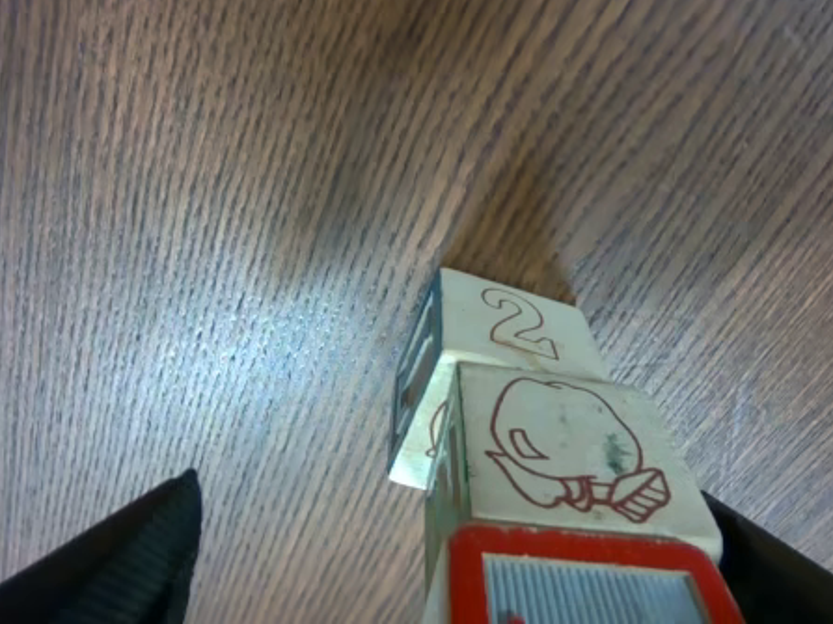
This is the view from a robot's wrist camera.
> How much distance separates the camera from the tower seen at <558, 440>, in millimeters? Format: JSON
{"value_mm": 79}
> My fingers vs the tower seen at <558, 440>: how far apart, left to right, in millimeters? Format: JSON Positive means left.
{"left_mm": -17}
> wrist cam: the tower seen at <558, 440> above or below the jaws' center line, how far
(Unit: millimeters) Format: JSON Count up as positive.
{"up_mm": 20}
